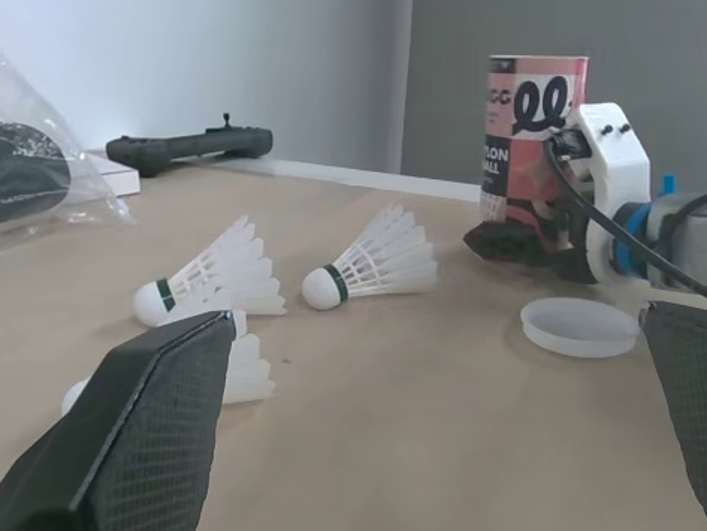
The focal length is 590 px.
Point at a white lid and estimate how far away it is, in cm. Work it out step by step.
Pixel: (568, 325)
Endpoints: (522, 319), (636, 337)
Span in the image = sqrt((636 - 522)^2 + (337 - 319)^2) = 115 px
True span: about 6.7 cm
Depth = focal length * true span / span in the image = 590 * 6.7 / 115 = 34.4 cm
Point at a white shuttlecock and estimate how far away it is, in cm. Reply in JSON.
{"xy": [389, 261], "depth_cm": 37.6}
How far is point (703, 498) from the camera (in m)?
0.082
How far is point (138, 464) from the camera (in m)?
0.063
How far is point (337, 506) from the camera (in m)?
0.206
